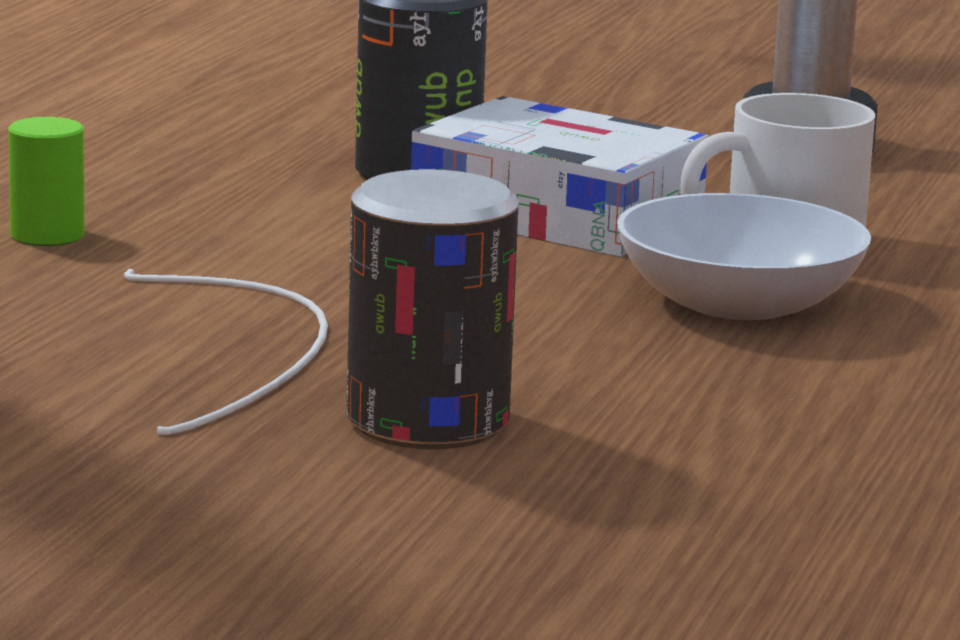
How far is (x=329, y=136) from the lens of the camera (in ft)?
5.852

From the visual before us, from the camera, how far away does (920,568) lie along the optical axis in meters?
1.190

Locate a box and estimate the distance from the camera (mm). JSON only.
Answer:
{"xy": [561, 165], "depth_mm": 1577}

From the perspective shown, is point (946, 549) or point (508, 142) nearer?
point (946, 549)

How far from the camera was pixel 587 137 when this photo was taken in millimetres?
1620

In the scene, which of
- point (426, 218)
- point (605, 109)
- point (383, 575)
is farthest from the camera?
point (605, 109)

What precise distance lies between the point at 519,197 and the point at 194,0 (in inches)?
23.48

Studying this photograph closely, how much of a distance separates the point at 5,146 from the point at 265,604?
26.35 inches

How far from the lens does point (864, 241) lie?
1.482 m

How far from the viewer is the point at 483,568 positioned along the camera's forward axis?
1174 millimetres

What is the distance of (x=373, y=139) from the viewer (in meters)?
1.678

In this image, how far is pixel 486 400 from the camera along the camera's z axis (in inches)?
50.99

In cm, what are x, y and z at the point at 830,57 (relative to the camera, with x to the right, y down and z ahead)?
(21.0, -15.7, 175.1)

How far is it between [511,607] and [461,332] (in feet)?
0.573

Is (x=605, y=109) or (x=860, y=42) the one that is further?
(x=860, y=42)

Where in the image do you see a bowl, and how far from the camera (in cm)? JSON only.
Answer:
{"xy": [745, 243], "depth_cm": 154.9}

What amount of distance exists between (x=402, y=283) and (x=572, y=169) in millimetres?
323

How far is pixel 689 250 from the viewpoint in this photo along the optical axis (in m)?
1.542

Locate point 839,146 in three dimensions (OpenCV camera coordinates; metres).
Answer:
(0.191, -0.092, 1.552)
